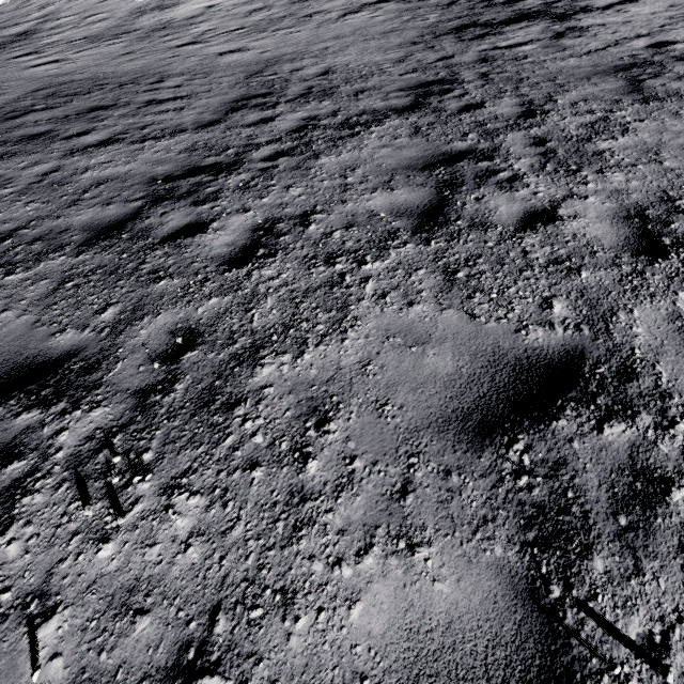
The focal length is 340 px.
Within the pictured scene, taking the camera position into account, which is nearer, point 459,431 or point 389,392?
point 459,431

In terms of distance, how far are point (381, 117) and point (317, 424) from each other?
21.5 feet

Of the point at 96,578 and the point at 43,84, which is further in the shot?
the point at 43,84

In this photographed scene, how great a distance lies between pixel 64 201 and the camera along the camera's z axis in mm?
5242

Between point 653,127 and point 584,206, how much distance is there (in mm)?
2985

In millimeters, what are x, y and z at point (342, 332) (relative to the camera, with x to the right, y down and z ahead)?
(5, -77, 2885)

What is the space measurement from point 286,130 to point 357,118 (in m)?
1.40

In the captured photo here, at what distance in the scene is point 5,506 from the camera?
7.09 feet

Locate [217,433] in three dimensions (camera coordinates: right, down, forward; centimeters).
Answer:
(-86, 63, 236)

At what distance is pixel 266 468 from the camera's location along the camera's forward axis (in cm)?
217

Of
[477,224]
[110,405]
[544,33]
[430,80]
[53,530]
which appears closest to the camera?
[53,530]

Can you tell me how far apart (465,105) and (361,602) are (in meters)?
8.03

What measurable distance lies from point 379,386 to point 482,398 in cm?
71

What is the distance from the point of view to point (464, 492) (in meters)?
1.99

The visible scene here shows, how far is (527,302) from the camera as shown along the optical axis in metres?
2.95

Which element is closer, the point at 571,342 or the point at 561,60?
the point at 571,342

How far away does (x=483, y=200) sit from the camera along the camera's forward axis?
4176 millimetres

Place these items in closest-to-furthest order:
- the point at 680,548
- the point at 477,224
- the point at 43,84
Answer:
the point at 680,548
the point at 477,224
the point at 43,84

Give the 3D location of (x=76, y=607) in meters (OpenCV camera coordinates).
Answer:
(-1.38, 1.38, 1.78)

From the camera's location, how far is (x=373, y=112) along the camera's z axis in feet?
22.2

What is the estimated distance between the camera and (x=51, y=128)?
7.89 m

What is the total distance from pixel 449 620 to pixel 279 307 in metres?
2.50

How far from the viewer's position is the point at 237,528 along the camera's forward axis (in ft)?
6.43
